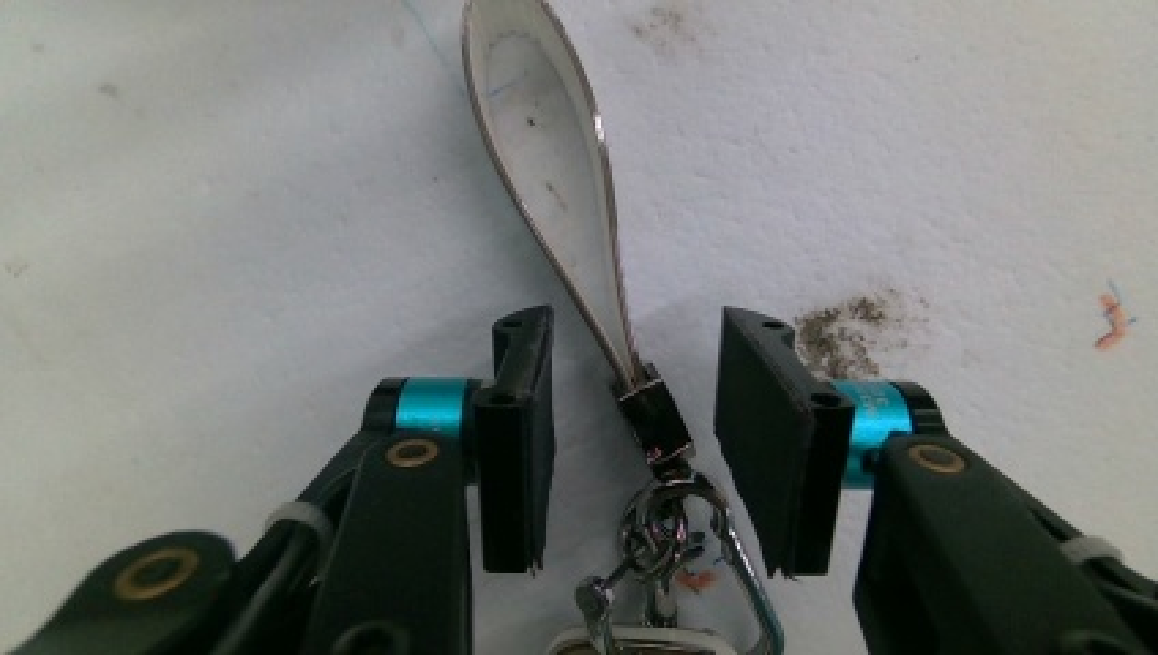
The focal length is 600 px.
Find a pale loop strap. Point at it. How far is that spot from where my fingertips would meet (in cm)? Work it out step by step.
Where the fingertips would meet: at (629, 367), depth ~ 11.4 cm
Pale loop strap: at (566, 206), depth ~ 11.9 cm
Ahead = object depth - fingertip depth = 11.9 - 11.4 = 0.5 cm
Right of the fingertips ~ -1.2 cm
Down from the fingertips ~ -3.2 cm
Distance = sqrt(ahead**2 + right**2 + down**2) = sqrt(0.5**2 + (-1.2)**2 + (-3.2)**2) = 3.5 cm
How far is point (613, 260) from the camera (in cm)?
11.7
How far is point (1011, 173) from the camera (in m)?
0.12
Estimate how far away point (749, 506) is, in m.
0.09
